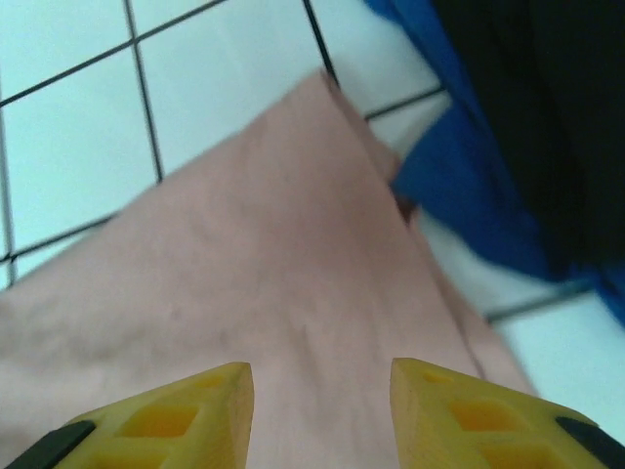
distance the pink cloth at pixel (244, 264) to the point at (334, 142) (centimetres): 7.0
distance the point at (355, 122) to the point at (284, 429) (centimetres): 13.8
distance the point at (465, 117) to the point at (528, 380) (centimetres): 10.5
